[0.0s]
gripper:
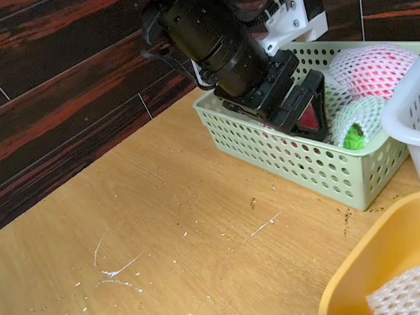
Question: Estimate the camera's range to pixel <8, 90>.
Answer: around 63.6 centimeters

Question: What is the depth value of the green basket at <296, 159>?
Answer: around 33.5 centimeters

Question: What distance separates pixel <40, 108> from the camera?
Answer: around 67.5 centimeters

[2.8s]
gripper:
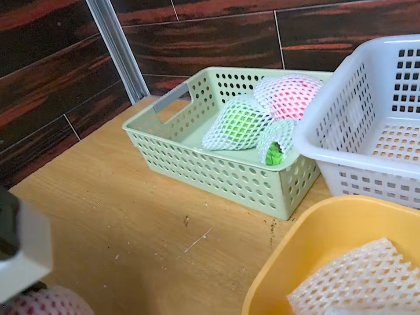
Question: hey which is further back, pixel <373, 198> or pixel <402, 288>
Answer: pixel <373, 198>

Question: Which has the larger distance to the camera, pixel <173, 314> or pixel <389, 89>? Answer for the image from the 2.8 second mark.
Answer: pixel <389, 89>

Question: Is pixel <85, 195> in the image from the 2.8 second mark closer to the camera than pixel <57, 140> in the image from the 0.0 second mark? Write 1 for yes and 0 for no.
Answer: 1

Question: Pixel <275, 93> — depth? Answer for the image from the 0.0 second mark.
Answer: around 29.8 centimeters

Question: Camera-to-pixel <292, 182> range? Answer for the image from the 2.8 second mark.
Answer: around 31.8 centimeters

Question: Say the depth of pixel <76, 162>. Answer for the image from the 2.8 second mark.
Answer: around 62.9 centimeters

